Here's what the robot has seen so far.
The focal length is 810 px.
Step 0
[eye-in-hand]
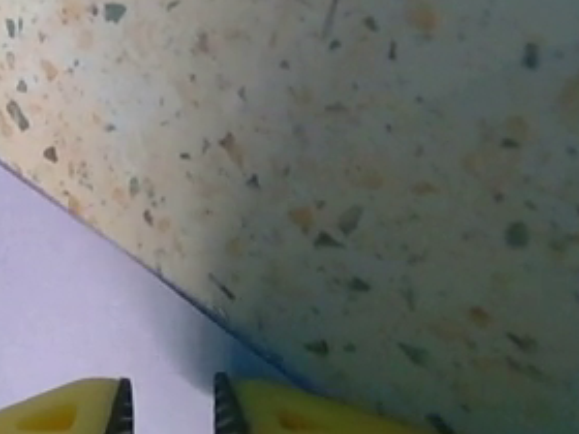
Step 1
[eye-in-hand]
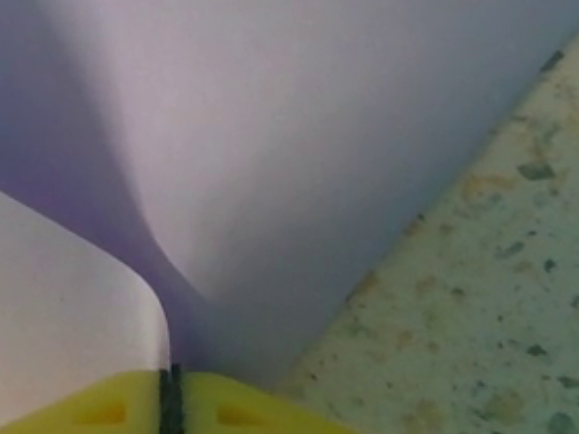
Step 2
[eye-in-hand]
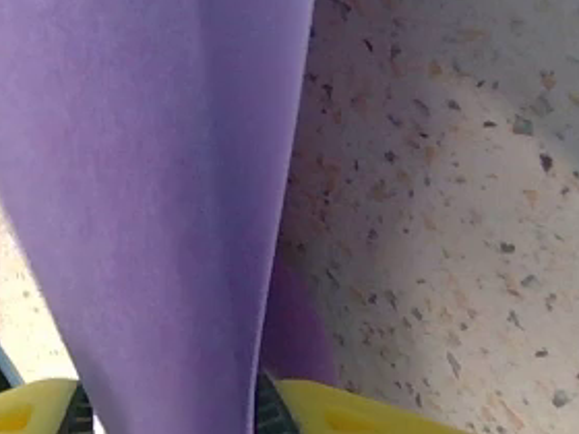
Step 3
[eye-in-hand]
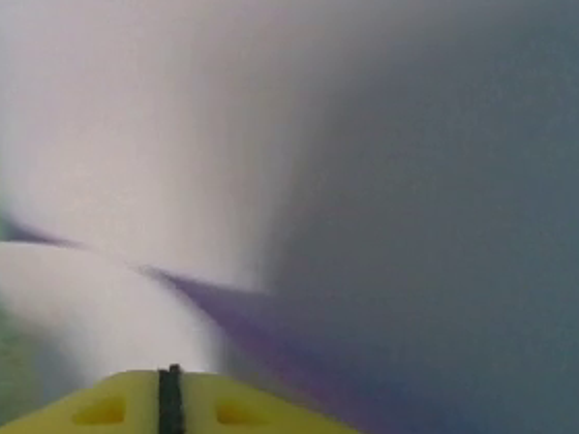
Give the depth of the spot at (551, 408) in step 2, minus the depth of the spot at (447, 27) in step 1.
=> 5 cm.
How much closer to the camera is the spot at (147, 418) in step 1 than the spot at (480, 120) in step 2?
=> 4 cm.
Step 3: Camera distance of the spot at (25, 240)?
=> 14 cm.
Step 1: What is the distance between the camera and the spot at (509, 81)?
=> 9 cm.
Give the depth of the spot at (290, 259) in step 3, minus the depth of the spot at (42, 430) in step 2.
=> 3 cm.
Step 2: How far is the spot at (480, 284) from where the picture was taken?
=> 13 cm.
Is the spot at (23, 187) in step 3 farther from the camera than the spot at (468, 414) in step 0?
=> Yep.
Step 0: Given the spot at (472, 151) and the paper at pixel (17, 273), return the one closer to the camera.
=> The spot at (472, 151).
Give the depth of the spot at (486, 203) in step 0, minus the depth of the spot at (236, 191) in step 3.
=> -4 cm.
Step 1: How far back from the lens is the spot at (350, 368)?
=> 10 cm.
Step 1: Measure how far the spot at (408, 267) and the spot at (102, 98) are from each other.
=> 4 cm.
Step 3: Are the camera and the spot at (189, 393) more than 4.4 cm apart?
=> Yep.
